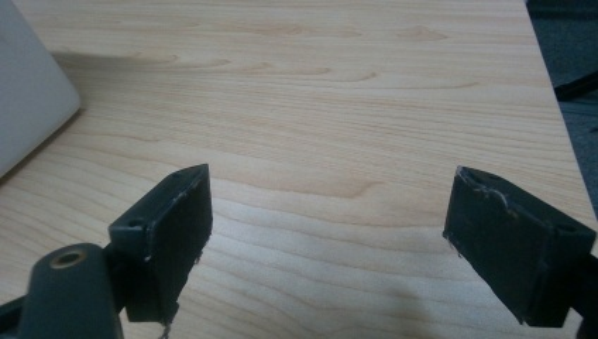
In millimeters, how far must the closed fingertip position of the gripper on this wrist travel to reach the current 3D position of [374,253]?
41

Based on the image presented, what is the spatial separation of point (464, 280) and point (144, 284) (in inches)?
4.42

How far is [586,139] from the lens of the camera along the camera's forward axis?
0.96m

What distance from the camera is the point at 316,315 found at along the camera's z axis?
115 millimetres

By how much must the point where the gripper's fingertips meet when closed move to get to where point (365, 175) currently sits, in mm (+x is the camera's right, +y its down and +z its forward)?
(26, -3, 45)

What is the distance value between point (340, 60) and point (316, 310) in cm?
18.1

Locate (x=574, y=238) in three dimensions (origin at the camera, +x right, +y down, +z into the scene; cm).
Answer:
(5.5, 1.4, 6.0)

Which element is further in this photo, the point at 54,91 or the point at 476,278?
the point at 54,91

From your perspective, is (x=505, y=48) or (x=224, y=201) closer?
(x=224, y=201)

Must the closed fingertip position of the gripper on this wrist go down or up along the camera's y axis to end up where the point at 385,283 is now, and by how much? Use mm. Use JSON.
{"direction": "down", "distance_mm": 38}

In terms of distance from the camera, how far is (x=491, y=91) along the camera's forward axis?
192mm

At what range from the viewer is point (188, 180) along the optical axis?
8.5 centimetres

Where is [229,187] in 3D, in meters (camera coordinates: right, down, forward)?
(-0.036, 0.009, 0.161)

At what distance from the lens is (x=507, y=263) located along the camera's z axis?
7.3 centimetres

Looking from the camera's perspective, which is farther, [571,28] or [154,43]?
[571,28]

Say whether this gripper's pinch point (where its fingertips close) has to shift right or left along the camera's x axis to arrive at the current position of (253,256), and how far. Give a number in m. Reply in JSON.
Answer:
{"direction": "left", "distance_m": 0.029}

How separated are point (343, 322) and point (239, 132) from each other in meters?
0.12

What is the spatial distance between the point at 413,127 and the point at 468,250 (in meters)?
0.10

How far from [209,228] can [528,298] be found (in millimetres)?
84

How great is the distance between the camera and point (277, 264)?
13.0 cm

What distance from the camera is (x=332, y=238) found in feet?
0.45

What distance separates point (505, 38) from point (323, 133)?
0.555 ft

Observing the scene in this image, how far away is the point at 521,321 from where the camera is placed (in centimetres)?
6.9

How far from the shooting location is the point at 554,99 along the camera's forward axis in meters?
0.18

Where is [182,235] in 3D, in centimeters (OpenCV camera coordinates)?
(-2.9, 1.7, 7.8)

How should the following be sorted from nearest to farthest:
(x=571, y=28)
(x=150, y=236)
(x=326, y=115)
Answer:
(x=150, y=236), (x=326, y=115), (x=571, y=28)

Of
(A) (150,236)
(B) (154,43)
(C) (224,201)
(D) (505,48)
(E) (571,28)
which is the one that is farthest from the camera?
(E) (571,28)
